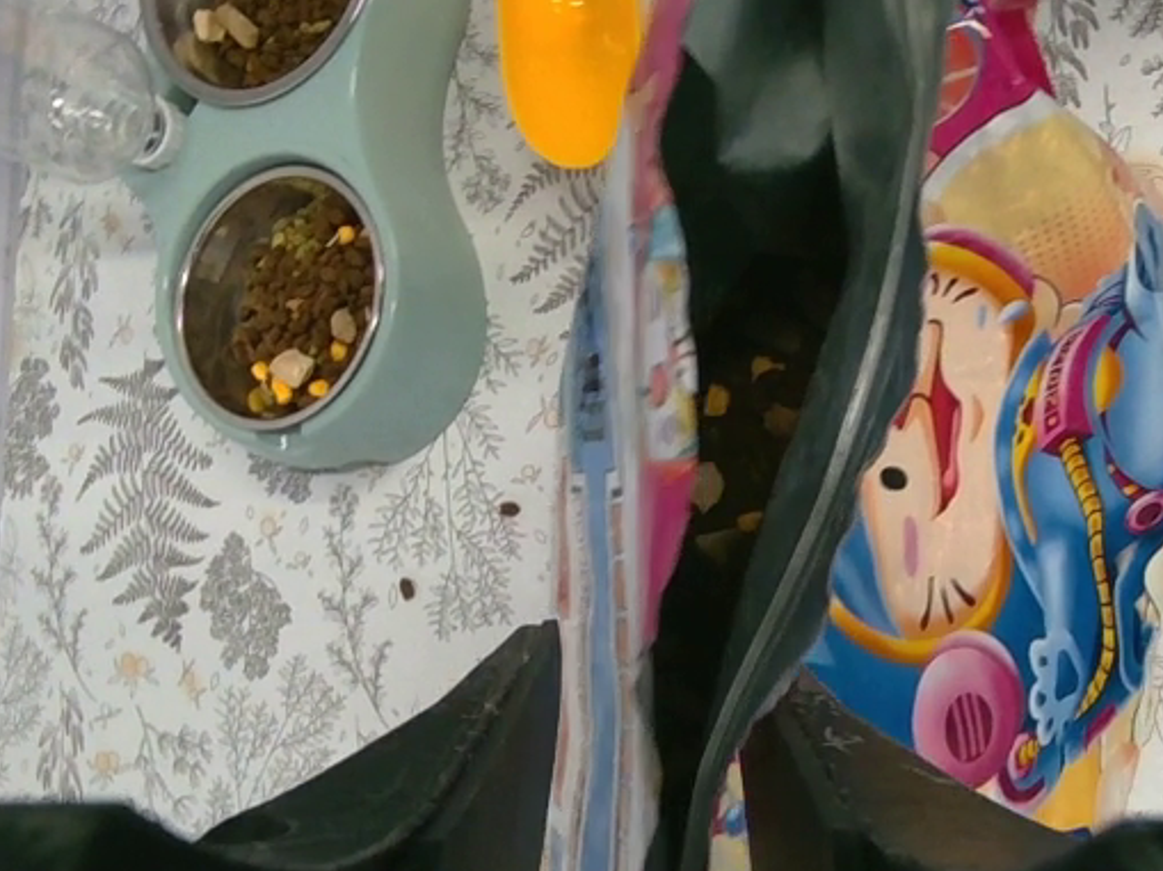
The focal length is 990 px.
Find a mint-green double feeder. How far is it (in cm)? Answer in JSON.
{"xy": [334, 129], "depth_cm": 42.4}
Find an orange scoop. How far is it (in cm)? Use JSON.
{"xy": [542, 65], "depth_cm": 39.4}
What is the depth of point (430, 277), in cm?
43.1
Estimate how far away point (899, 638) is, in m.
0.186
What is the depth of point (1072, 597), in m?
0.226
